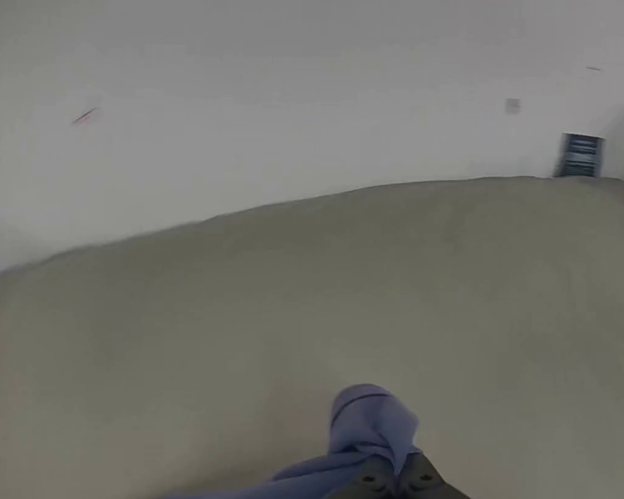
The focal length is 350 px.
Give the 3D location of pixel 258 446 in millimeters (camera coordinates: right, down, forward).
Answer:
(-56, 169, 275)

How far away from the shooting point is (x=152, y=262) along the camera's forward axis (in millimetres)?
574

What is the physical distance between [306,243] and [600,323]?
0.44 metres

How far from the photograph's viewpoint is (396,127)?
73.8cm

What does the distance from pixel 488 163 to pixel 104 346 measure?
35.30 inches

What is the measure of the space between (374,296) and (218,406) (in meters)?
0.23

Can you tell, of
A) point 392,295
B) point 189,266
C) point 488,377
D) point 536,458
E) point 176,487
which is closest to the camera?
point 536,458

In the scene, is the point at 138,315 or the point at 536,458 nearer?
the point at 536,458

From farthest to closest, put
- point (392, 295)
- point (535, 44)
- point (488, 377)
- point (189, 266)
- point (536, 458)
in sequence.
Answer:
point (535, 44)
point (189, 266)
point (392, 295)
point (488, 377)
point (536, 458)

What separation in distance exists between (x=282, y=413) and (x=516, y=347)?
10.27 inches

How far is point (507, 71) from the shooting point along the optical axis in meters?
0.69

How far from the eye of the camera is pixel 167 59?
60.3 centimetres

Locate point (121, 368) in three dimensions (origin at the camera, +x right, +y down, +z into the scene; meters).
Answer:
(-0.239, 0.128, 0.374)

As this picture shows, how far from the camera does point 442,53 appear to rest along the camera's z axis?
2.178 ft

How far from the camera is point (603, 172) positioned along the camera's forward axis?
86.0 centimetres

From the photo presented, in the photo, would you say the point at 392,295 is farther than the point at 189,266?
No

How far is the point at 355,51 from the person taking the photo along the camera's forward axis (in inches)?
25.54

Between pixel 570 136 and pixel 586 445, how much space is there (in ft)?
3.04

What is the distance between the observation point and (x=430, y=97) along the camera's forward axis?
712mm

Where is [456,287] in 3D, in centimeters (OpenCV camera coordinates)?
(18.6, 4.6, 42.2)

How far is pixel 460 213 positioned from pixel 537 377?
1.218 ft

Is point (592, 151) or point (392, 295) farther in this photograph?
point (592, 151)

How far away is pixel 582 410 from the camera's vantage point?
0.790ft
